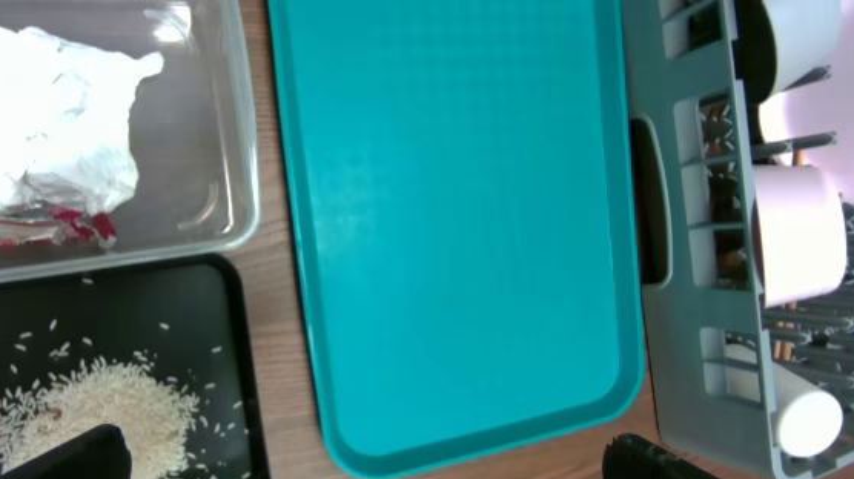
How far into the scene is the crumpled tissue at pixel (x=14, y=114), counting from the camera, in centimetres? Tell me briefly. It's 28.2 cm away.
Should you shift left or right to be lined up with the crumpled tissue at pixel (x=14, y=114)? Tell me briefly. It's left for the crumpled tissue at pixel (x=14, y=114).
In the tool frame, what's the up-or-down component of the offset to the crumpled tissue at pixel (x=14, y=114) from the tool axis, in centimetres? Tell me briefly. Target offset 3.2 cm up.
